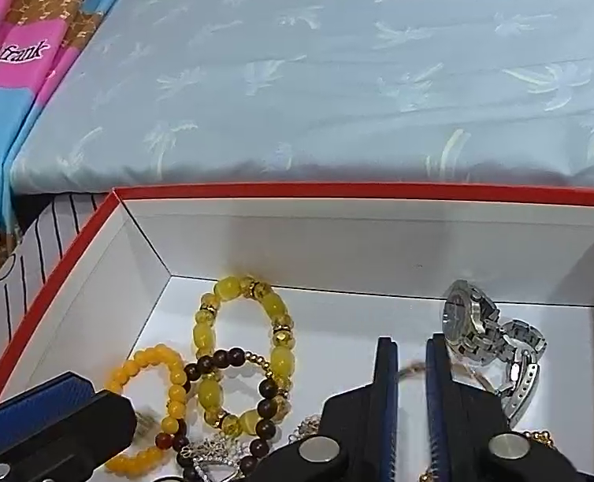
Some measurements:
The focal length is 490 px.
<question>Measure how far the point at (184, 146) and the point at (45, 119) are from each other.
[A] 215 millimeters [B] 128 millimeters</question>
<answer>[A]</answer>
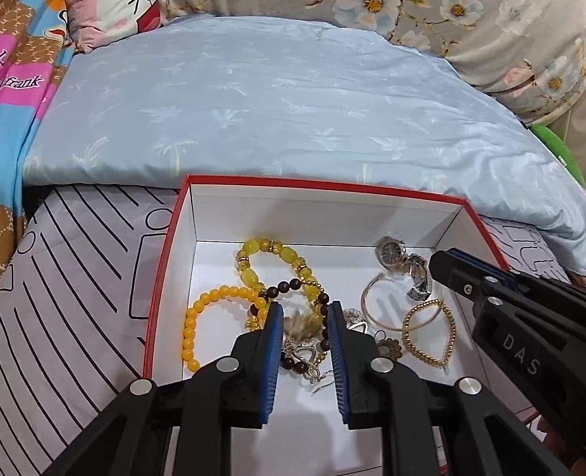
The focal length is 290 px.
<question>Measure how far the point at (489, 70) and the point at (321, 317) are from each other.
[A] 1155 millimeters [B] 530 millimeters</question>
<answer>[A]</answer>
